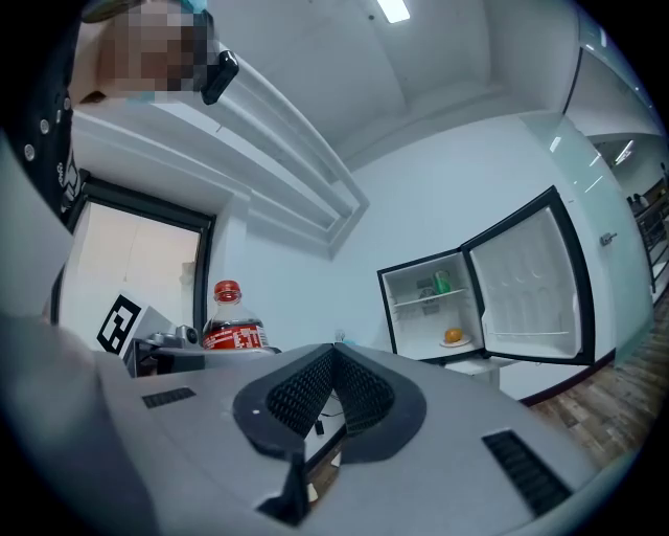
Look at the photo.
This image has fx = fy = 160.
further back: the surface at 410,365 or the surface at 289,243:
The surface at 289,243.
the surface at 420,218 depth estimate:
113.0 cm.
the surface at 387,370 camera distance:
6.7 cm.
the surface at 367,378 range from camera:
6.9 cm.
the surface at 258,169 z distance from camera:
84.5 cm.
